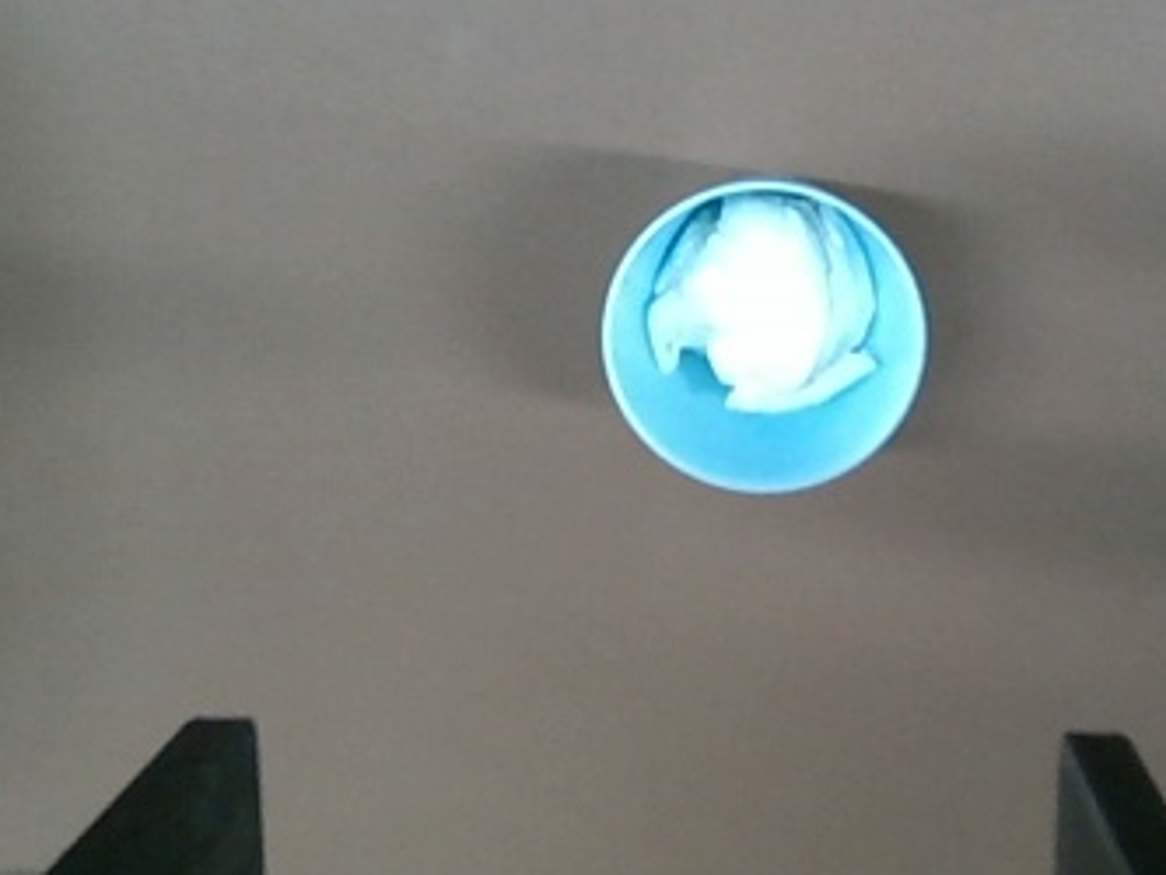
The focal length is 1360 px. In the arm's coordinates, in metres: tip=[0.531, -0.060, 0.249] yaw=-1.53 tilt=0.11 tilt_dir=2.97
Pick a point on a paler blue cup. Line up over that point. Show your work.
Paler blue cup: at (723, 449)
Going straight down, the gripper lands at: (724, 377)
Gap right in the image: about 0.000 m
Gap up in the image: about -0.014 m
Image right, in the arm's axes = (cos(yaw), sin(yaw)) = (cos(-1.53), sin(-1.53)) = (0.041, -0.999)
Image up, in the arm's axes = (-sin(yaw), cos(yaw)) = (0.999, 0.041)
Move = gap right * image right + gap up * image up = 0.000 * (0.041, -0.999) + (-0.014) * (0.999, 0.041) = (-0.014, -0.001) m
New position = tip + move = (0.531, -0.060) + (-0.014, -0.001) = (0.517, -0.061) m
Length of the move = sqrt((-0.014)^2 + (-0.001)^2) = 0.014 m
Already lined up (within 0.02 m)? 0.014 < 0.02, so yes
